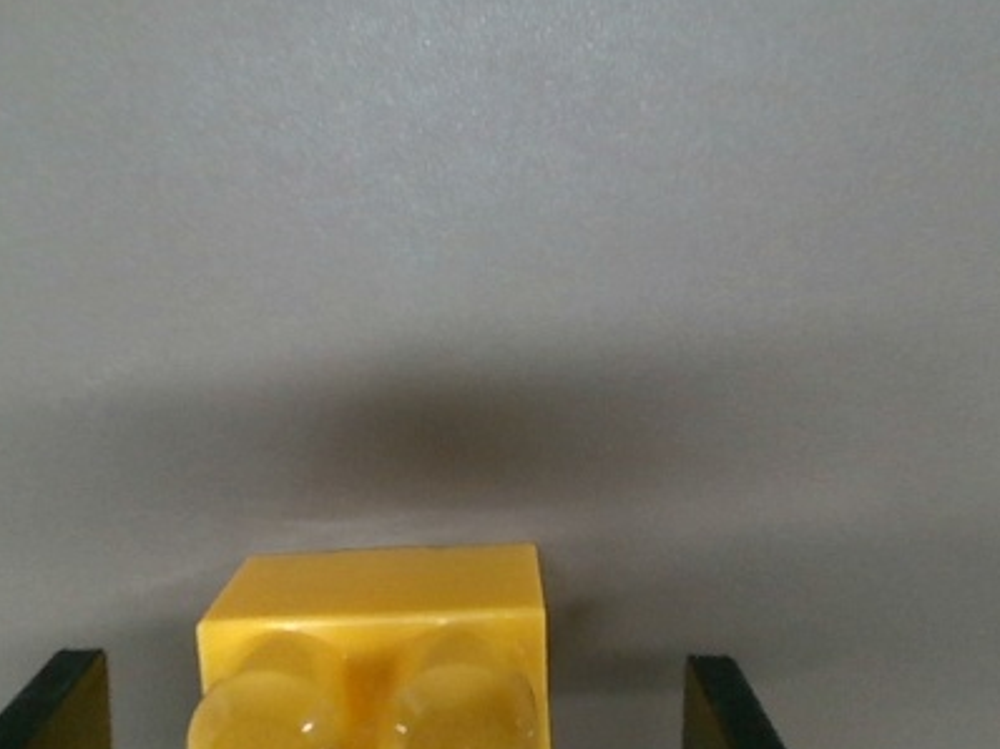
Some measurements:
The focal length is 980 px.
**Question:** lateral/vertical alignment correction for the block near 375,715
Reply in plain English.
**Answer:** Slide 0.4 cm left and 0.5 cm down.

